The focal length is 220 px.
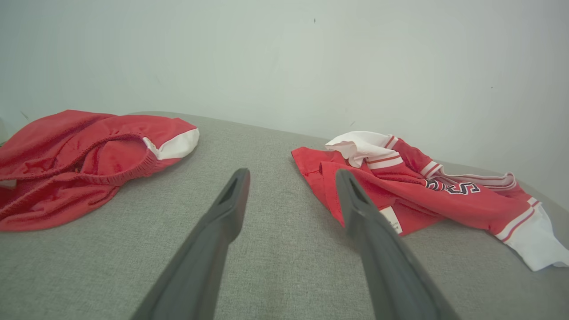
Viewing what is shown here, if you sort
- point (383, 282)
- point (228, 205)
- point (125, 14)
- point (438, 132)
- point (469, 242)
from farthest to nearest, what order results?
1. point (438, 132)
2. point (125, 14)
3. point (469, 242)
4. point (228, 205)
5. point (383, 282)

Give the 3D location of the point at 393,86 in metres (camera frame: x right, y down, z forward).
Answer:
(0.318, -0.246, 0.623)

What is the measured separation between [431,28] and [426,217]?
1.816ft

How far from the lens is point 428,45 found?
56.9 cm

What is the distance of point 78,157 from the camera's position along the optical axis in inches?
9.76

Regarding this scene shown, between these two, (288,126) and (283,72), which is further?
(288,126)

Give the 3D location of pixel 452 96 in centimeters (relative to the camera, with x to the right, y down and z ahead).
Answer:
(50.7, -22.3, 63.5)

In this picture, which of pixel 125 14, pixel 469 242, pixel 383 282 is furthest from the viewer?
pixel 125 14

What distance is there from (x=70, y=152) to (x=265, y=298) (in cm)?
29.1

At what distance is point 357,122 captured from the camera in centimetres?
67.8

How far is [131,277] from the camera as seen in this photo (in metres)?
0.183

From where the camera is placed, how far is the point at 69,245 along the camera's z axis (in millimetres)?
193

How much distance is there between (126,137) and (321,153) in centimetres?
28.2

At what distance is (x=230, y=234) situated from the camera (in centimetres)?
8.5

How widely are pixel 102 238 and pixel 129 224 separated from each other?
26mm

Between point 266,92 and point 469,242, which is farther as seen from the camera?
point 266,92

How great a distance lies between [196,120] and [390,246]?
485mm

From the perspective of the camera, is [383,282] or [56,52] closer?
[383,282]

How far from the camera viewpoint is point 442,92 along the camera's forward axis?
630 millimetres

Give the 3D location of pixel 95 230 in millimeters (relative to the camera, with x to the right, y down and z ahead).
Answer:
(-191, 61, 209)

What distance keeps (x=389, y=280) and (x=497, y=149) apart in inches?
38.36

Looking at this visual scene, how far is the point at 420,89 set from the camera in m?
0.626

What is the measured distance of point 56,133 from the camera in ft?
0.837
